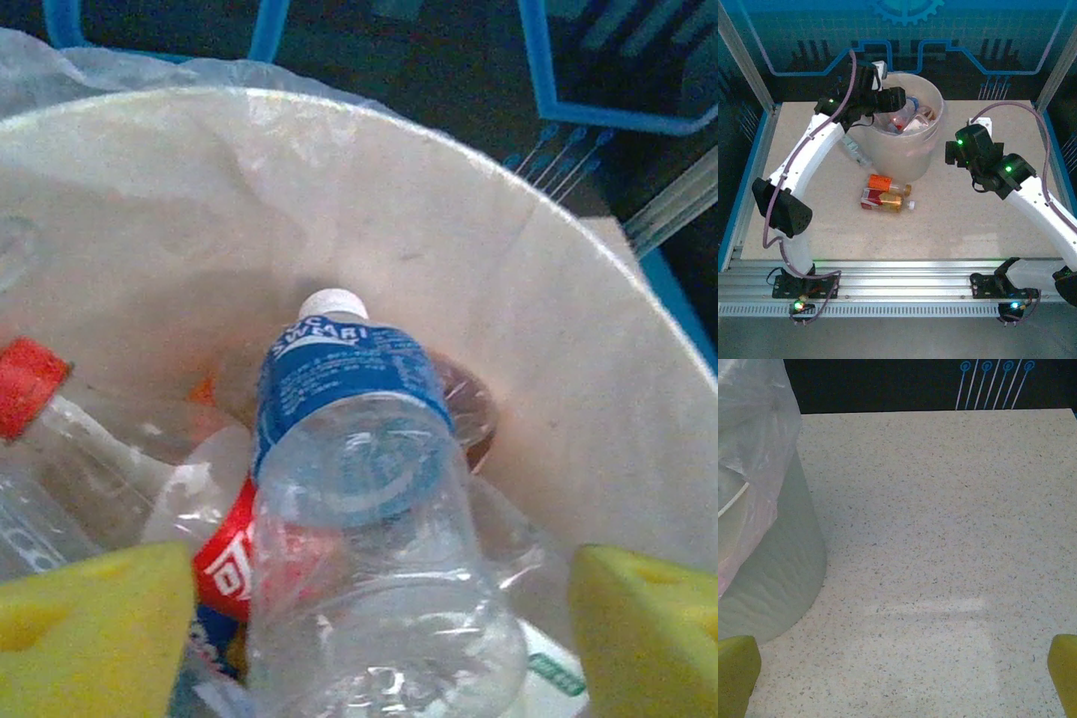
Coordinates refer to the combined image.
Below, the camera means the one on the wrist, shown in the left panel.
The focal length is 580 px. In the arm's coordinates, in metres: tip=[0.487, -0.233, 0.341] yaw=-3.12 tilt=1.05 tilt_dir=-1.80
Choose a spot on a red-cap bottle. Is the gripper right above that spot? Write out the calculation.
Red-cap bottle: at (13, 386)
Spot straight below the gripper: (310, 599)
Gap right in the image ≈ -0.079 m
Gap up in the image ≈ 0.061 m
Image right, in the arm's axes = (cos(yaw), sin(yaw)) = (cos(-3.12), sin(-3.12)) = (-1.000, -0.022)
Image up, in the arm's axes = (-sin(yaw), cos(yaw)) = (0.022, -1.000)
Move = gap right * image right + gap up * image up = -0.079 * (-1.000, -0.022) + 0.061 * (0.022, -1.000) = (0.080, -0.059) m
Target = tip + move = (0.487, -0.233) + (0.080, -0.059) = (0.567, -0.292) m
Length of the move = sqrt(0.080^2 + (-0.059)^2) = 0.099 m
Lined up (within 0.02 m)? 0.099 >= 0.02, so no
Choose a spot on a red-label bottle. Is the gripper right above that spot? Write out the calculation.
Red-label bottle: at (239, 556)
Spot straight below the gripper: (310, 599)
Gap right in the image ≈ -0.002 m
Gap up in the image ≈ 0.022 m
Image right, in the arm's axes = (cos(yaw), sin(yaw)) = (cos(-3.12), sin(-3.12)) = (-1.000, -0.022)
Image up, in the arm's axes = (-sin(yaw), cos(yaw)) = (0.022, -1.000)
Move = gap right * image right + gap up * image up = -0.002 * (-1.000, -0.022) + 0.022 * (0.022, -1.000) = (0.002, -0.022) m
Target = tip + move = (0.487, -0.233) + (0.002, -0.022) = (0.489, -0.255) m
Length of the move = sqrt(0.002^2 + (-0.022)^2) = 0.022 m
Lined up (within 0.02 m)? 0.022 >= 0.02, so no
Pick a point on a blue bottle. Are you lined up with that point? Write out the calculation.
Blue bottle: at (349, 405)
Spot straight below the gripper: (310, 599)
Gap right in the image ≈ 0.012 m
Gap up in the image ≈ 0.053 m
Image right, in the arm's axes = (cos(yaw), sin(yaw)) = (cos(-3.12), sin(-3.12)) = (-1.000, -0.022)
Image up, in the arm's axes = (-sin(yaw), cos(yaw)) = (0.022, -1.000)
Move = gap right * image right + gap up * image up = 0.012 * (-1.000, -0.022) + 0.053 * (0.022, -1.000) = (-0.011, -0.053) m
Target = tip + move = (0.487, -0.233) + (-0.011, -0.053) = (0.476, -0.286) m
Length of the move = sqrt((-0.011)^2 + (-0.053)^2) = 0.054 m
Lined up (within 0.02 m)? 0.054 >= 0.02, so no
